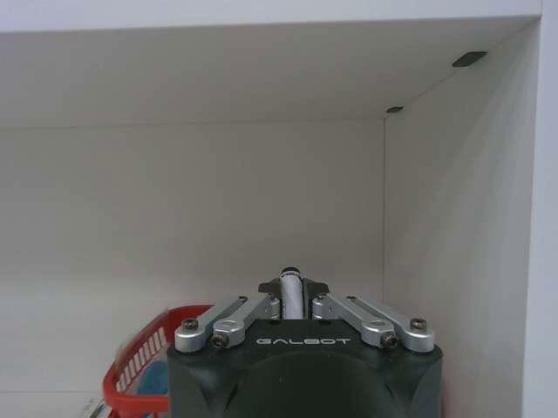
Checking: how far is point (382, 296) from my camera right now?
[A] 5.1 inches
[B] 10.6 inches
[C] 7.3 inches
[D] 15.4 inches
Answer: D
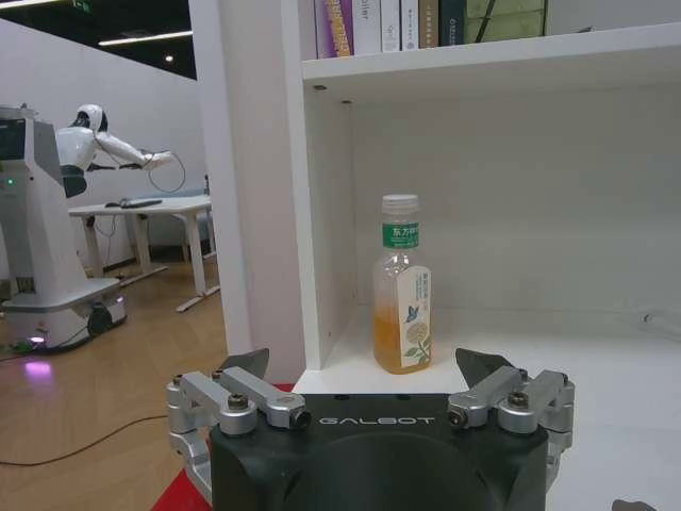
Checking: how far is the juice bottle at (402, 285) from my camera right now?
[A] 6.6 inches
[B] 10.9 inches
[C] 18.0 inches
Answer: C
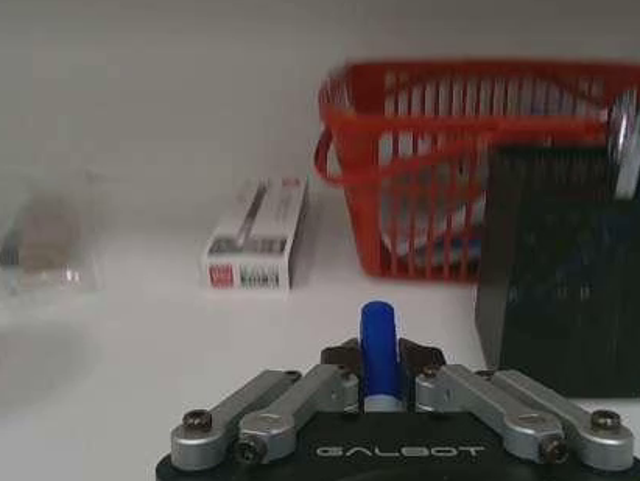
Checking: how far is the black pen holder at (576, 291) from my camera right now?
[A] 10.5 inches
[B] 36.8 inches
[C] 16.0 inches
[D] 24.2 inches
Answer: A
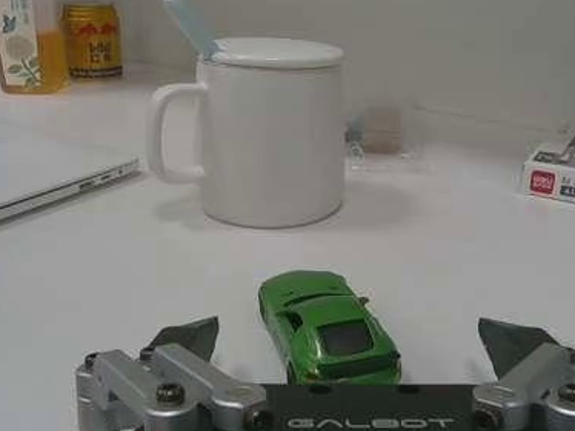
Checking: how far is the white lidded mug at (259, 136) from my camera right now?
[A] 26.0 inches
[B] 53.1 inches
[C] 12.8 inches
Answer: C
